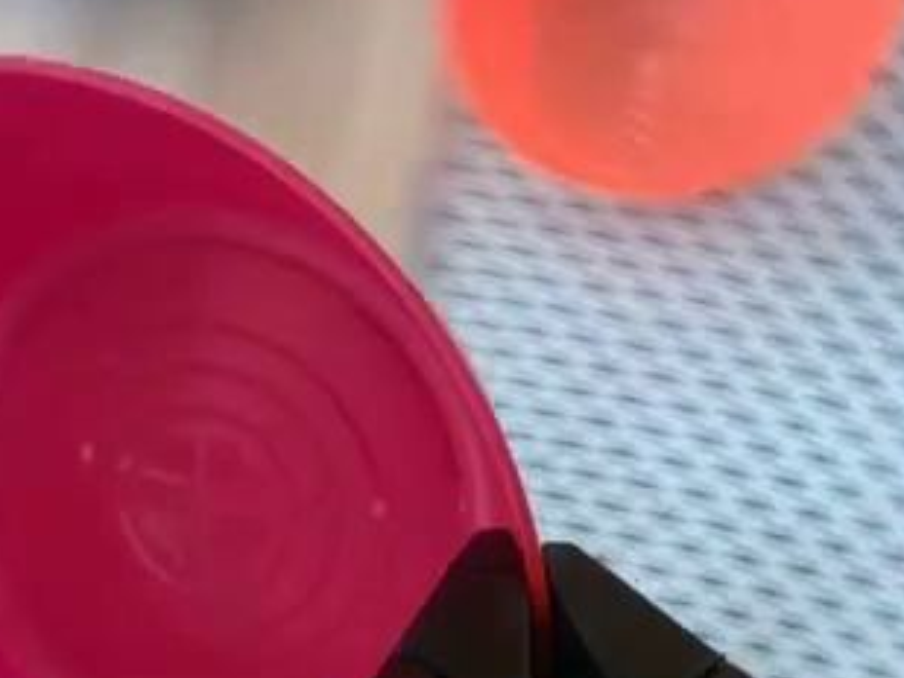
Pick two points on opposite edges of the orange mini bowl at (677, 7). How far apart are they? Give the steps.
Actual size ~ 12.6 cm
Edges: (449, 40), (893, 40)
Apparent size = 893 - 449 = 444 px
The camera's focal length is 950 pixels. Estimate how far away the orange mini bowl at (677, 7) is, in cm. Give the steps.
Depth = focal length * actual size / apparent size = 950 * 12.6 / 444 = 27.0 cm
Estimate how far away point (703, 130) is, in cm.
27.6
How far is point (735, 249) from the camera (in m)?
0.278
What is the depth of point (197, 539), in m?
0.147
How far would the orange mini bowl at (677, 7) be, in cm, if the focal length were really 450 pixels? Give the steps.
Depth = focal length * actual size / apparent size = 450 * 12.6 / 444 = 12.8 cm
